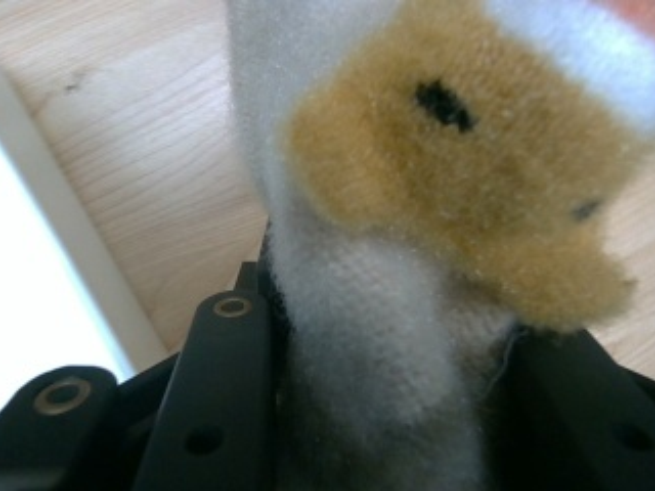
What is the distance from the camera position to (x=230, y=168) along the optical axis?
20.4cm

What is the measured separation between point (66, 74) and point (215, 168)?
7.6 centimetres

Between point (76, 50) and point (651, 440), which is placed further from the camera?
point (76, 50)

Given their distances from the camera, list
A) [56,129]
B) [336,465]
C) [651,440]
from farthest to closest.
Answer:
[56,129], [336,465], [651,440]

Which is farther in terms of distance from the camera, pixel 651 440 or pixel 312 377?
pixel 312 377

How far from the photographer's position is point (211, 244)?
20.1 centimetres

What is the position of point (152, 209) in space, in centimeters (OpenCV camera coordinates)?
(-7.8, -1.6, 19.7)

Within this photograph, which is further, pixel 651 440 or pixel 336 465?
pixel 336 465

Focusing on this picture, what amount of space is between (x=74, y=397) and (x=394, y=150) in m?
0.06

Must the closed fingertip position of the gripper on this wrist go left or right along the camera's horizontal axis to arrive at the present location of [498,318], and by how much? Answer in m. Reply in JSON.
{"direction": "right", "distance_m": 0.022}

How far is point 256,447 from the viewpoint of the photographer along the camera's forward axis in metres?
0.05

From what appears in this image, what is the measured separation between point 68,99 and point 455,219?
19.6 centimetres

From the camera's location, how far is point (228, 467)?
0.156 feet

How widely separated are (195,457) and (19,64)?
212mm

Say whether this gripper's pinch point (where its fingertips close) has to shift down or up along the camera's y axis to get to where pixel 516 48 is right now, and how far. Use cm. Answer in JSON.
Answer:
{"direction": "up", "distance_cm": 1.9}

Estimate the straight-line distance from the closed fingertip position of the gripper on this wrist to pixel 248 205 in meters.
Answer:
0.11

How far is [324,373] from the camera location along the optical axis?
0.230 ft

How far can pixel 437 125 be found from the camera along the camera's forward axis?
0.191ft

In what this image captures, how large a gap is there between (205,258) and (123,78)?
0.09m

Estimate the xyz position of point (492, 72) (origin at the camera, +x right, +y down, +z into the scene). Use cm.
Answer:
(2.0, -2.1, 5.4)

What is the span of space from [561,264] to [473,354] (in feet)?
0.06

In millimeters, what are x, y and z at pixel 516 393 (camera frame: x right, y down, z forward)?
(29, 23, 67)

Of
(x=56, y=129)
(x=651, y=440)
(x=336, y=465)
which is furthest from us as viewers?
(x=56, y=129)

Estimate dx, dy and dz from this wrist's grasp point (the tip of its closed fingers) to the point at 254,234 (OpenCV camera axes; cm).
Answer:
(-3.8, -0.1, 9.7)

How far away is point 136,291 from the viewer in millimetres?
194

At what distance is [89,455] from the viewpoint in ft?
0.17

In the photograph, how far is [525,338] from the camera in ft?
0.23
